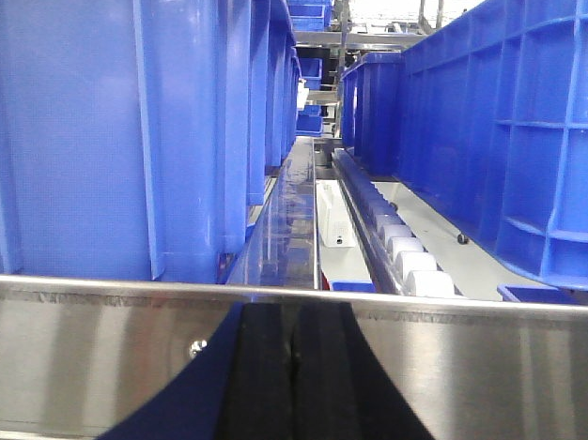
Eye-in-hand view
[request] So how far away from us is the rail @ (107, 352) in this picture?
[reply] Around 0.158 meters
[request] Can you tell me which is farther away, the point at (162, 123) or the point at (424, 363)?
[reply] The point at (162, 123)
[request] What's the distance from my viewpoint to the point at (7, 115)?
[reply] Around 0.208 meters
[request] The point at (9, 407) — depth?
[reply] Around 0.203 meters
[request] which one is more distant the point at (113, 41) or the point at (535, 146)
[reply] The point at (535, 146)
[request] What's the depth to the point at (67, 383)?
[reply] Around 0.174 meters
